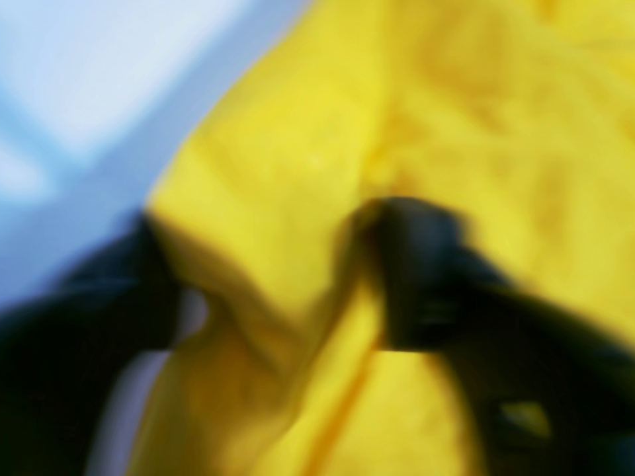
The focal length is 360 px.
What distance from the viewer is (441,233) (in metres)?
0.081

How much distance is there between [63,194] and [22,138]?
2.0 cm

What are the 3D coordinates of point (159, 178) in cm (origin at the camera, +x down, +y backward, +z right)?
(-1.8, -10.4, -4.7)

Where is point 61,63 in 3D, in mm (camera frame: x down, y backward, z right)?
(-53, -103, -77)

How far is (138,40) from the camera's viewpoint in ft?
0.352

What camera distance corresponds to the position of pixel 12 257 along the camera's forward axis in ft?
0.326

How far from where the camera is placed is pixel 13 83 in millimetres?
100

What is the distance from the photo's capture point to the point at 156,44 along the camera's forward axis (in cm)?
10.8

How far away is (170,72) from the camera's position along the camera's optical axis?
4.28 inches

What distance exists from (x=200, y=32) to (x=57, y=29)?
0.042m

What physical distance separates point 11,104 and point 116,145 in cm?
3.2

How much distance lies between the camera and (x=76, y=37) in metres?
0.104

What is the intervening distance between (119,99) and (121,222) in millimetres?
38

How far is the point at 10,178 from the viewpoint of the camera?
0.327 feet

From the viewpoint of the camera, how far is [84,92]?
10.4 cm

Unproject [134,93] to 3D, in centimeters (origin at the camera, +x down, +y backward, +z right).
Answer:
(-4.4, -10.7, -5.6)

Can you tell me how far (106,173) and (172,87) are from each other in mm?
33
